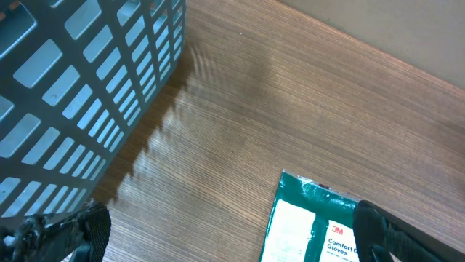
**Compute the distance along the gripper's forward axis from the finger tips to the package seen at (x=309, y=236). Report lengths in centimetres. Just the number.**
14

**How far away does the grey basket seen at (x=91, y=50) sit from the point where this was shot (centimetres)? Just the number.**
16

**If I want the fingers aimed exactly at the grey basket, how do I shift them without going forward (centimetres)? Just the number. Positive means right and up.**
[-9, 5]

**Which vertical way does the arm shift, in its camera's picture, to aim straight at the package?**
down

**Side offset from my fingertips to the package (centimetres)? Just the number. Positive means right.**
10

